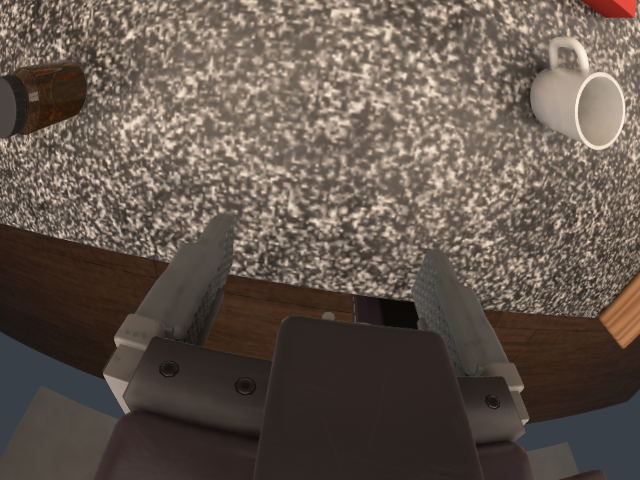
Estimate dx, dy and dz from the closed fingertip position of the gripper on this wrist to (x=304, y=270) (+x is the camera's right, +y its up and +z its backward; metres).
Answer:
(-0.025, -0.032, -0.266)

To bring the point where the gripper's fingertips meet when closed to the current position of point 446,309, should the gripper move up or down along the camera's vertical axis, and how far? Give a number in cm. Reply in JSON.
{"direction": "down", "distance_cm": 1.9}

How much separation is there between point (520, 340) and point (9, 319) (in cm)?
437.7

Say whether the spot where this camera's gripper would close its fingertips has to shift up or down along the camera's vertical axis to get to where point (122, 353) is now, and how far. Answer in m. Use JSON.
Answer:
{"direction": "down", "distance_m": 0.023}

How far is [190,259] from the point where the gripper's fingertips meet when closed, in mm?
69

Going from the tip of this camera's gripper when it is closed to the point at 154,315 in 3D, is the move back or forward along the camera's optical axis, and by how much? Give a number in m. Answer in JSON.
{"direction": "back", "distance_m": 0.072}

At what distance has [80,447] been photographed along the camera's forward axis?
2.241m

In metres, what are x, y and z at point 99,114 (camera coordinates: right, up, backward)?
(-0.278, 0.158, -0.317)

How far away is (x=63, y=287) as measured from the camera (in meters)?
1.703

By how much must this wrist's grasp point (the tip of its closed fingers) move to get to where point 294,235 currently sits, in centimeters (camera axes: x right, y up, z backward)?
(-3.6, 1.4, -23.9)

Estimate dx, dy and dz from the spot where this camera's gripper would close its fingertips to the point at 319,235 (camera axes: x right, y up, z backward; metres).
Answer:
(-0.005, 0.014, -0.238)

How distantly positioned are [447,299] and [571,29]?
15.39 inches

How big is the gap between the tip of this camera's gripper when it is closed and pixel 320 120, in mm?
215

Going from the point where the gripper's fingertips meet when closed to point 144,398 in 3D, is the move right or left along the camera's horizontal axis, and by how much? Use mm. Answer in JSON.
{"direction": "left", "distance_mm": 41}

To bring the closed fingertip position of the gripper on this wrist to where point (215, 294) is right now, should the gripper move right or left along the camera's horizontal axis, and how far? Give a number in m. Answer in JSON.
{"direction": "left", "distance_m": 0.049}

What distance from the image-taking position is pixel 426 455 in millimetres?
34

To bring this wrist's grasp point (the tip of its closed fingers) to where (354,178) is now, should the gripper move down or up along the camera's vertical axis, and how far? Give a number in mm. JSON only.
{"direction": "up", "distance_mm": 77}

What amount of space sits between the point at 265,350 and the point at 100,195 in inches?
64.80

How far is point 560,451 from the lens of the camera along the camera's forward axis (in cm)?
291.6

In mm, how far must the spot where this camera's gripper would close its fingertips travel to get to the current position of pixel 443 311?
63
